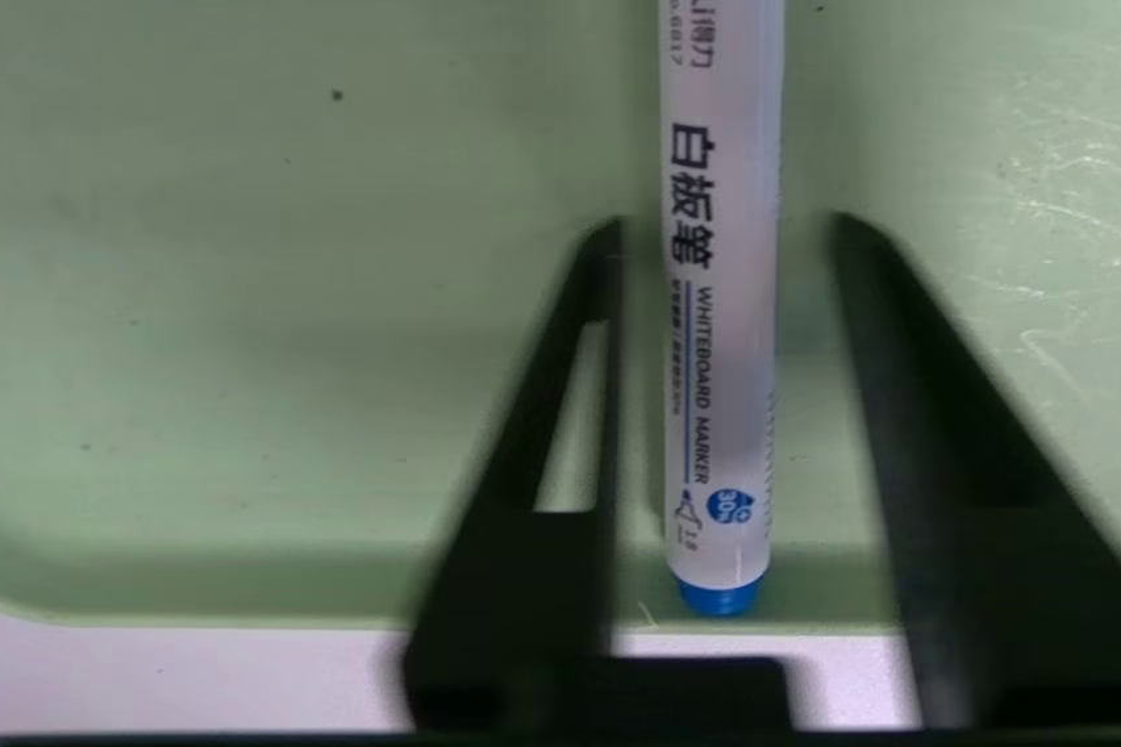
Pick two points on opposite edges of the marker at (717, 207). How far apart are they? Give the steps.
Real span ≈ 1.5 cm
Edge pixels: (663, 207), (779, 207)
Apparent span = 779 − 663 = 116 px
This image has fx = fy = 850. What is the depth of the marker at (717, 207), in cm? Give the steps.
Distance = focal length × real span ÷ apparent span = 850 × 1.5 ÷ 116 = 11.0 cm
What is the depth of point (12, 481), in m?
0.15
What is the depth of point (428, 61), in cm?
11.8
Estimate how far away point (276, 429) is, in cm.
14.3
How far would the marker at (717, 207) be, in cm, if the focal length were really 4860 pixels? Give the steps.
Distance = focal length × real span ÷ apparent span = 4860 × 1.5 ÷ 116 = 62.8 cm
